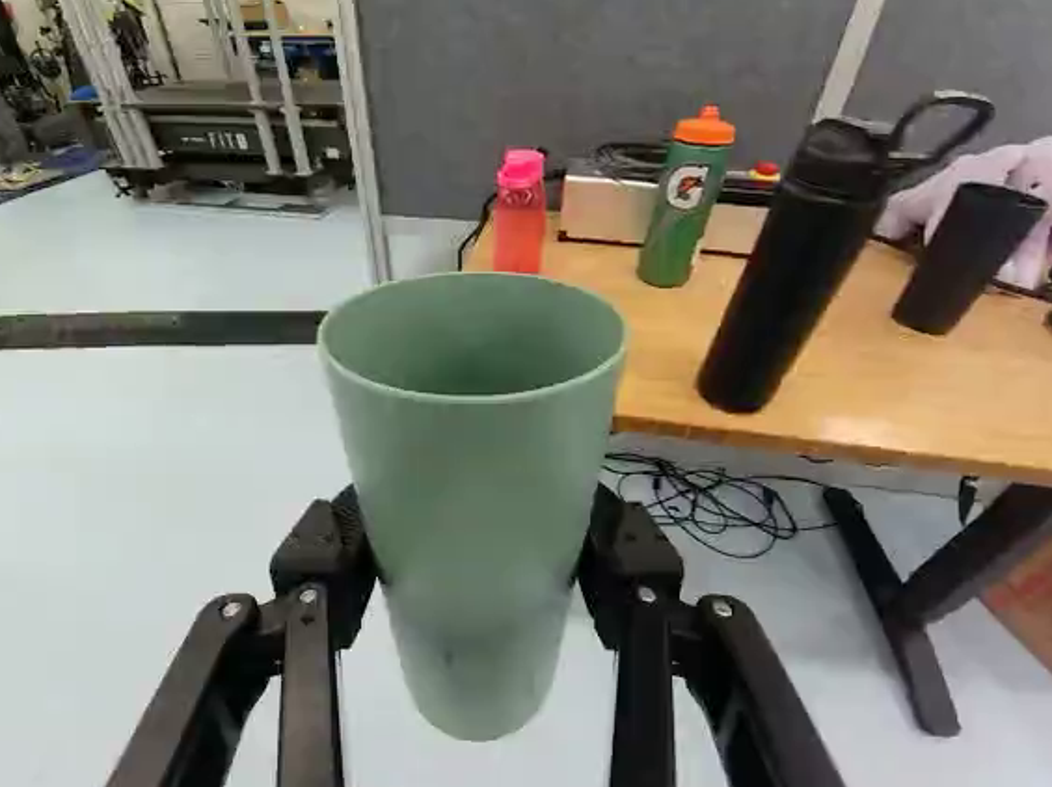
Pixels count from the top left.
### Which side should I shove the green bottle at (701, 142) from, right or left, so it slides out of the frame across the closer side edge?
left

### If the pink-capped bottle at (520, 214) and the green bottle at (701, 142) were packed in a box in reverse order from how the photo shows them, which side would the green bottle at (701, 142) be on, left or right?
left

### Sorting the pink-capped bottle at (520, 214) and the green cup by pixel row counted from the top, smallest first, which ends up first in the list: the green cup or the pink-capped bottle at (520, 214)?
the pink-capped bottle

